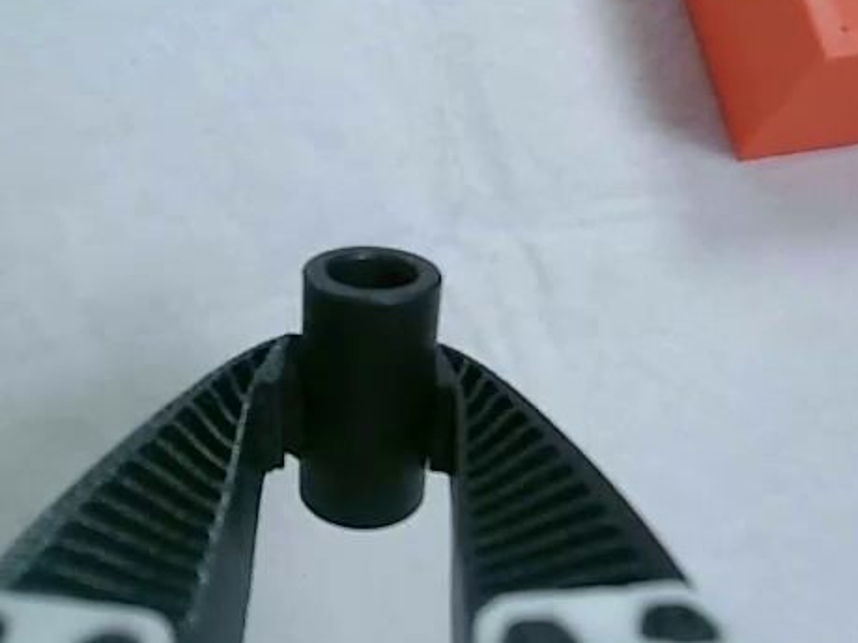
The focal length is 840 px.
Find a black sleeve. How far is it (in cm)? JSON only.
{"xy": [369, 402], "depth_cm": 12.5}
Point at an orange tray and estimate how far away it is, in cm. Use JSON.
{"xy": [750, 2], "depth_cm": 20.8}
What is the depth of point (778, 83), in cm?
20.0
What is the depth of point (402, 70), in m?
0.237
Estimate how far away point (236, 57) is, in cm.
24.0
